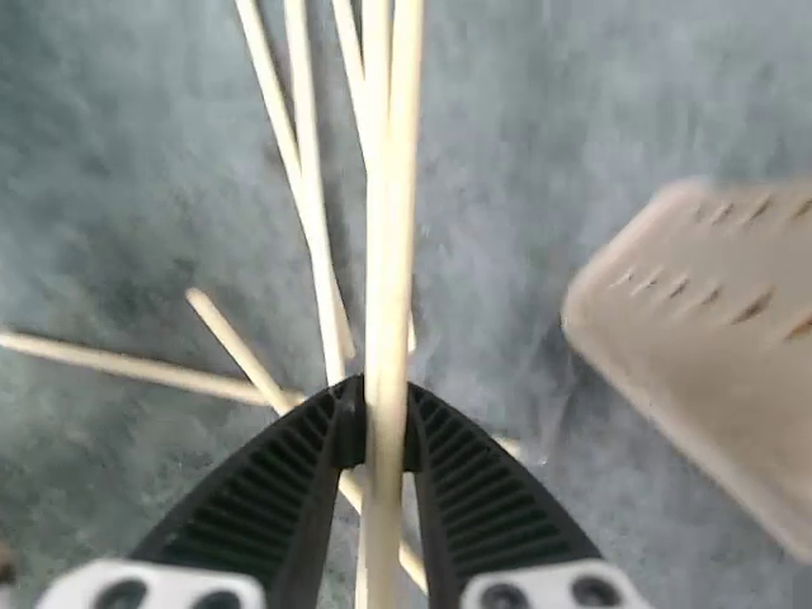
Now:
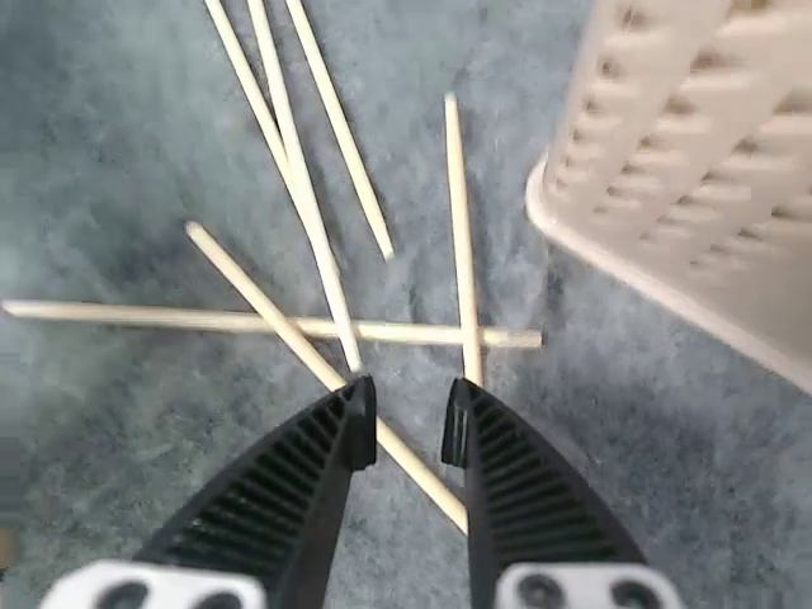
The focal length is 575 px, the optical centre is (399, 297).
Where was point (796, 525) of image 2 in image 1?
out of view
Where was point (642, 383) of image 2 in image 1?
[628, 497]
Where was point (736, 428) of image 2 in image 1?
[696, 545]
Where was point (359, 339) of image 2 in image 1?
hidden
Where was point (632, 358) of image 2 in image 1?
[624, 474]
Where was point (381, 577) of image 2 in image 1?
out of view
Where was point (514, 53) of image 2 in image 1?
[587, 126]
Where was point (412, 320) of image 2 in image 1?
hidden
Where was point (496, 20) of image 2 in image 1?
[576, 78]
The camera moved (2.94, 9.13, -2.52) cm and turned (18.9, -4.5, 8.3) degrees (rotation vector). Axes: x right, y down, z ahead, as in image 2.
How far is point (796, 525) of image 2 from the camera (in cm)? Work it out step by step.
Match in image 1: out of view, so can't triangulate
Depth ≈ 18.0 cm
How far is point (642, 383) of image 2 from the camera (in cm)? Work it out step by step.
Match in image 1: (628, 497)
Lens distortion: small
With the camera's turn undone = (628, 497) rotated by (-18.9, 4.5, -8.3) degrees = (782, 710)
Shift in y = 710 - 383 = 327 px
Pixels from centre = 710 - 297 = 413 px
Depth = (focal length * move down - pixels from centre * move ahead) / shift = (575 * 9.13 - 413 * (-2.52)) / 327 = (5249.75 - (-1040.76)) / 327 = 6290.51 / 327 = 19.2 cm
